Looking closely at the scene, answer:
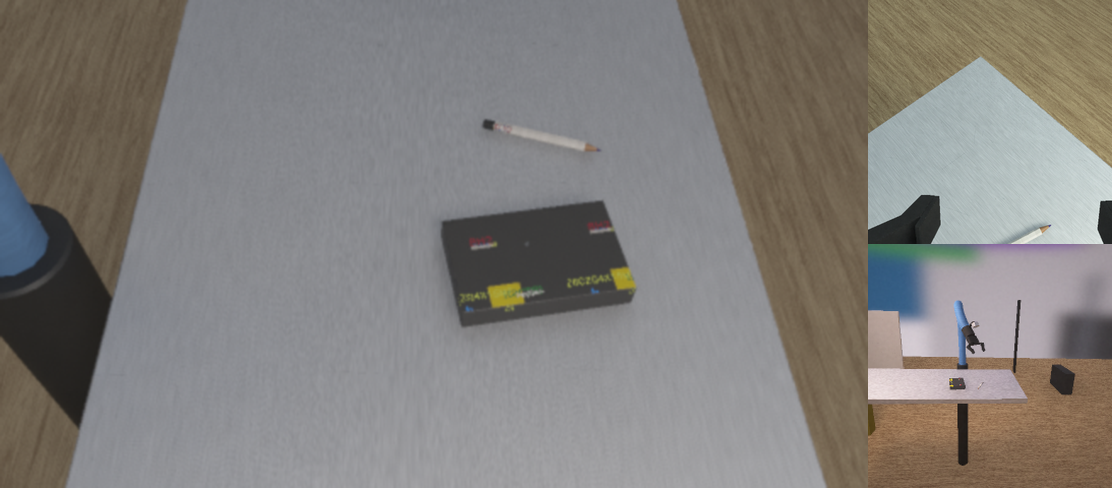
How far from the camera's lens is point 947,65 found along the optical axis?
166.5 cm

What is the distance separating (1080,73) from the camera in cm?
154.9

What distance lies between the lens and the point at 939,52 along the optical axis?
171.8 centimetres

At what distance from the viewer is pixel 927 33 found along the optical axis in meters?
1.802

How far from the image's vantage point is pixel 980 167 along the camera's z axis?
1.194 feet

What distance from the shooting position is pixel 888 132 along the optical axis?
1.323 feet

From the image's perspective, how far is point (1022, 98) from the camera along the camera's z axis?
1.345 feet
